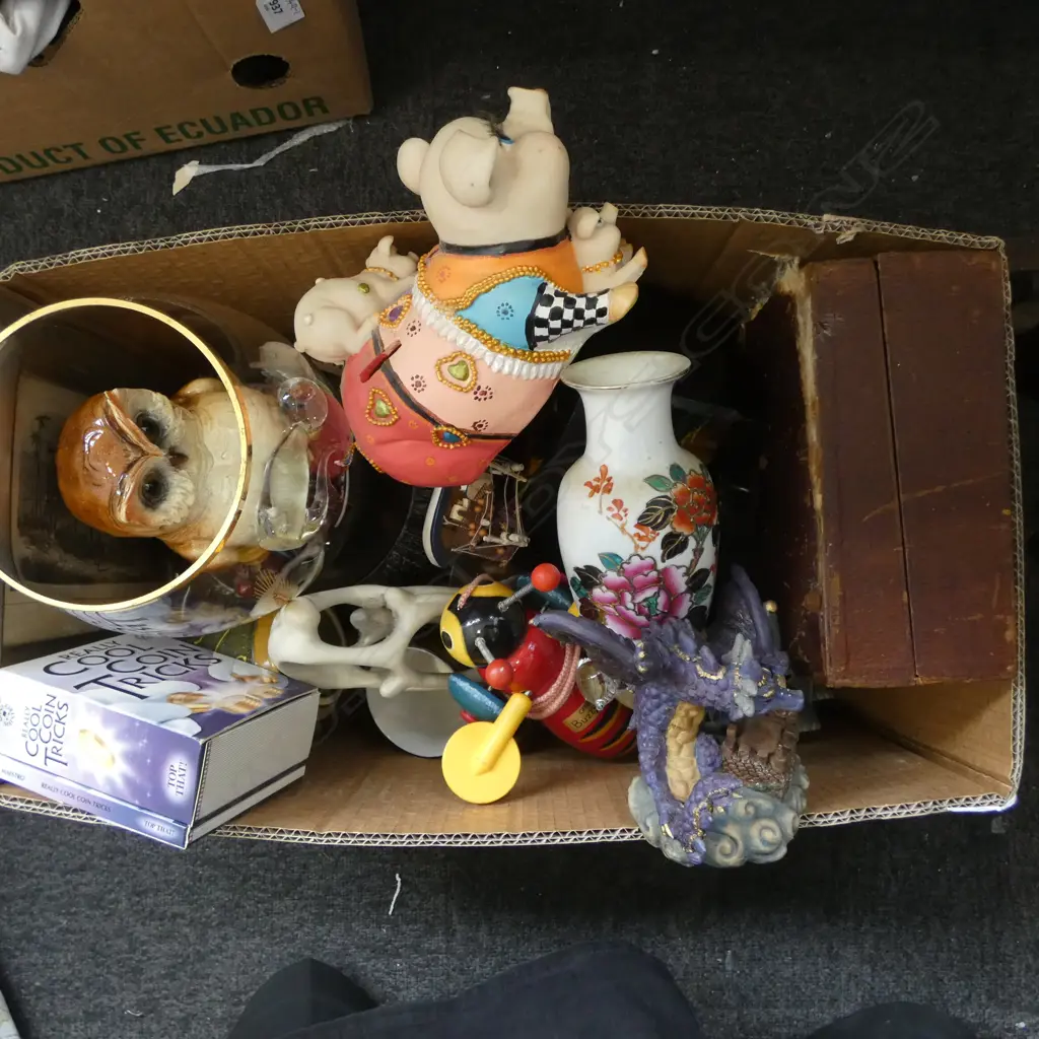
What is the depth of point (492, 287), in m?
0.345
